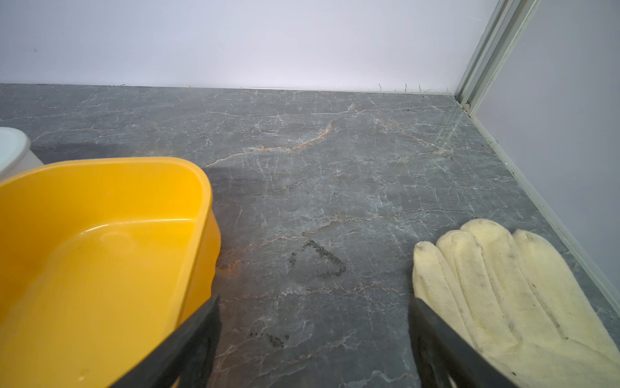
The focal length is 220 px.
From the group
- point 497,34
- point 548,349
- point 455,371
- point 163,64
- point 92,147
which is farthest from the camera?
point 163,64

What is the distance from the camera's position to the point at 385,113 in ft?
1.118

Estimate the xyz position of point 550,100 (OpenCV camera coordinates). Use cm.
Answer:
(30.5, -10.4, 27.9)

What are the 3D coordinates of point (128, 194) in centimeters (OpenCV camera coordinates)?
(-15.9, 0.6, 18.6)

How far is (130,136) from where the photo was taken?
0.297 meters

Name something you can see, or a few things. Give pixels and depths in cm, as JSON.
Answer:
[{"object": "cream glove", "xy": [503, 285], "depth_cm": 16.7}]

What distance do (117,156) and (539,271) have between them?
0.448 metres

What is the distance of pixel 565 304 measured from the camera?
0.526 feet

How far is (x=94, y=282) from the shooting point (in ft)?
0.563

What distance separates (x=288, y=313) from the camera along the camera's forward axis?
0.163m

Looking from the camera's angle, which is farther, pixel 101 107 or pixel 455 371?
pixel 101 107

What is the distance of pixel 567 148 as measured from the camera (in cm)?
26.0

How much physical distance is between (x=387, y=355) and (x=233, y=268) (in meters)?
0.130

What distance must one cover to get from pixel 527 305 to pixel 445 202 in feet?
0.326

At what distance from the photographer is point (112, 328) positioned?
0.501 ft

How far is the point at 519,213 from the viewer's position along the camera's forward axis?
8.86 inches

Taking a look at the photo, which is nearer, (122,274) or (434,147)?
(122,274)
